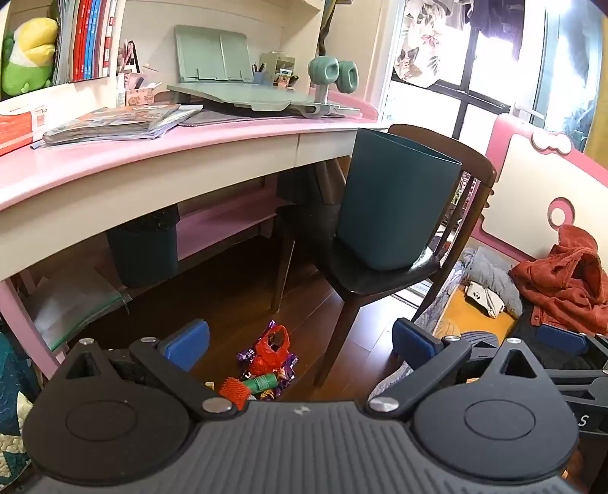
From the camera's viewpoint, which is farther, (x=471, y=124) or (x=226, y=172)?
(x=471, y=124)

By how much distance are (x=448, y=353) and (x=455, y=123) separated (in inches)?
109.14

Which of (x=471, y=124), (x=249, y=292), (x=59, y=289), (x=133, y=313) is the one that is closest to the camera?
(x=59, y=289)

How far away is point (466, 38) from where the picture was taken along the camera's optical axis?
5.436 ft

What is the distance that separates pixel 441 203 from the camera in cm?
60.4

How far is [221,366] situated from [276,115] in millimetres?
765

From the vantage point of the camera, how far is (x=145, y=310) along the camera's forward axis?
3.230 ft

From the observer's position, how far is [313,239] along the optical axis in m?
0.746

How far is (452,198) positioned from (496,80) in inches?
81.79

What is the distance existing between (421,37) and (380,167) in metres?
1.898

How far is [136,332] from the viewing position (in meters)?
0.891

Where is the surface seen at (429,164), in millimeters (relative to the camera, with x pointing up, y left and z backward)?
(173, -252, -502)

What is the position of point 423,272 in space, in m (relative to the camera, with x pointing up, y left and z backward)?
(-0.056, -0.334, -0.726)

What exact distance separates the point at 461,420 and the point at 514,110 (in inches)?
47.41

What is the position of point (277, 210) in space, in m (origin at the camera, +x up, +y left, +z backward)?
(0.127, 0.073, -0.865)

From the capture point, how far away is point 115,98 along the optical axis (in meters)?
0.474

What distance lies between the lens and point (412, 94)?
2.256 meters

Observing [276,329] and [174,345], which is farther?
[276,329]

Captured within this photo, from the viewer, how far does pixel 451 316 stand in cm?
61.6

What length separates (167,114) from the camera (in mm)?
398

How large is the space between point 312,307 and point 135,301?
739mm

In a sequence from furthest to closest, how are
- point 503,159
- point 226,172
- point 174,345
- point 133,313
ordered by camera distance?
1. point 133,313
2. point 503,159
3. point 226,172
4. point 174,345
